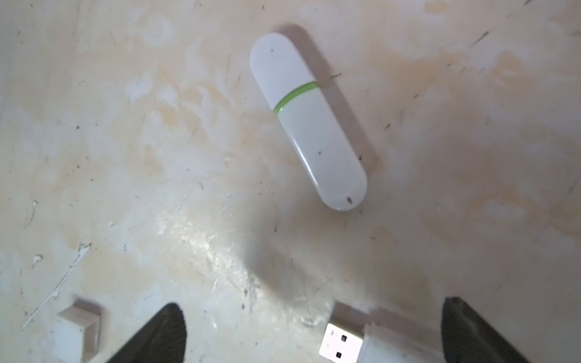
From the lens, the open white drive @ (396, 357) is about 107 millimetres away.
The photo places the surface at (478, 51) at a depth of 87 millimetres.
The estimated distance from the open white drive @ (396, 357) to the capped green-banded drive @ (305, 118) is 79 millimetres.
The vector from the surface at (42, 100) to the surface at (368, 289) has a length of 152 millimetres.
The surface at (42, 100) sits 138 millimetres from the camera.
